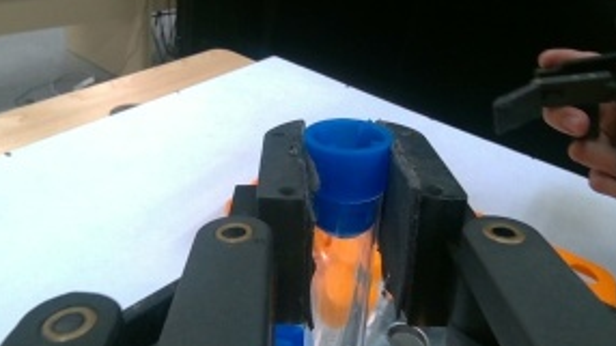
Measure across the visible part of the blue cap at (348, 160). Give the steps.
True span: about 2.5 cm
Opposite edges: (348, 119), (348, 235)
Span in the image = 235 - 119 = 116 px
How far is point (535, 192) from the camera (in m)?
0.473
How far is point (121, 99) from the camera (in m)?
0.552
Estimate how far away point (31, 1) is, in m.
1.562
